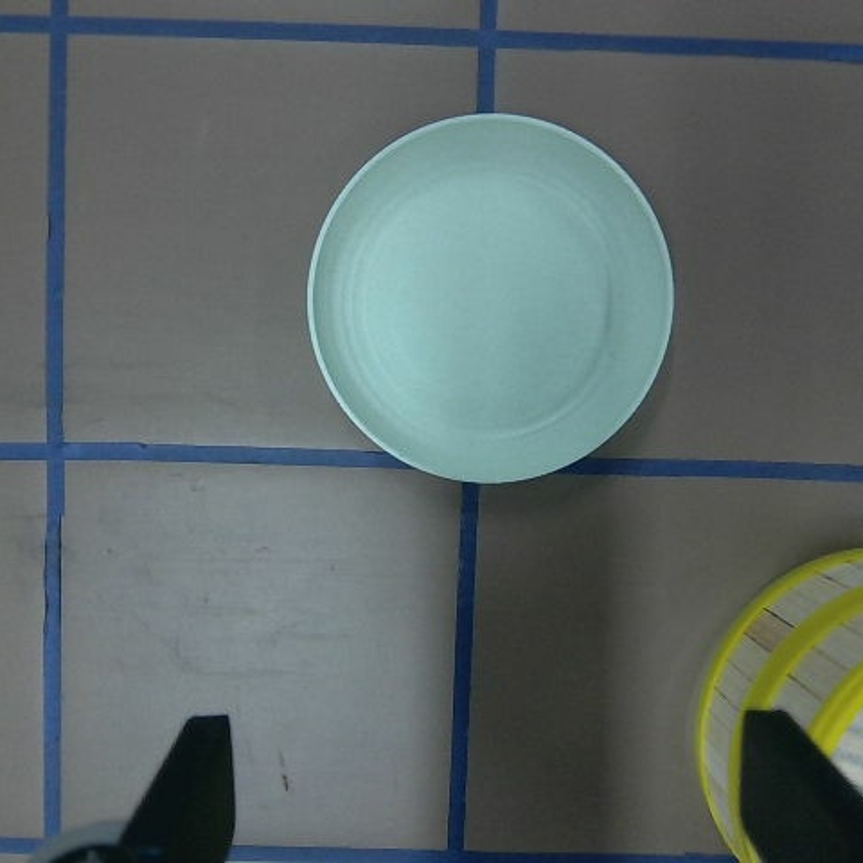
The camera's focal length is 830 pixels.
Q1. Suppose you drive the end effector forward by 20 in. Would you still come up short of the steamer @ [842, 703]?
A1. Nope.

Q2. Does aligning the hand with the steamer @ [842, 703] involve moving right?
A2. Yep.

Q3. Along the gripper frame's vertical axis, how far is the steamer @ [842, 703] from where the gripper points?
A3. 3.4 in down.

